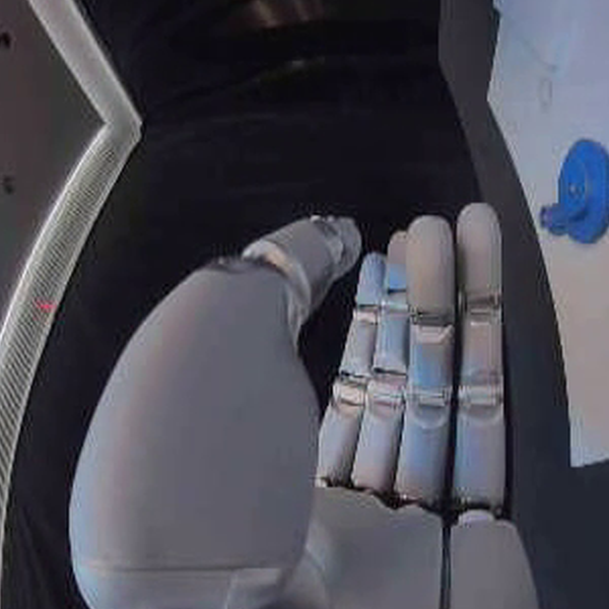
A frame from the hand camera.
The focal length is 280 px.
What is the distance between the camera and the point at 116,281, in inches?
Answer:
36.9 inches.
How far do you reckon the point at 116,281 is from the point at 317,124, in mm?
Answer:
911 millimeters.
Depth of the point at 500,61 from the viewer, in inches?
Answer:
9.8 inches.
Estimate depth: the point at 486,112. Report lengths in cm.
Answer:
33.0 centimeters.
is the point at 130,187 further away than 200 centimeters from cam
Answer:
No.
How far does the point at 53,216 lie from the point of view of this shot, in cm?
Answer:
97.2 centimeters.
